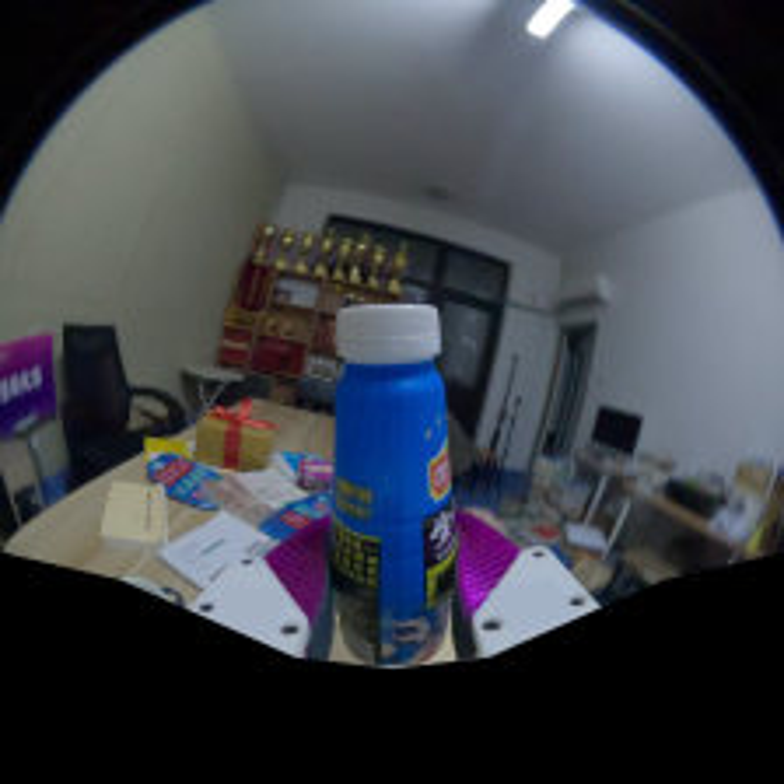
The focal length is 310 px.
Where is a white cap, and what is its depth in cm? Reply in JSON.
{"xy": [386, 337], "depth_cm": 8.6}
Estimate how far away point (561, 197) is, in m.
2.041
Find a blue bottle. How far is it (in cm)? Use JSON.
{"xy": [390, 474], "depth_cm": 8.6}
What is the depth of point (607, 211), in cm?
188.9
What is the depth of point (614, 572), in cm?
116.4
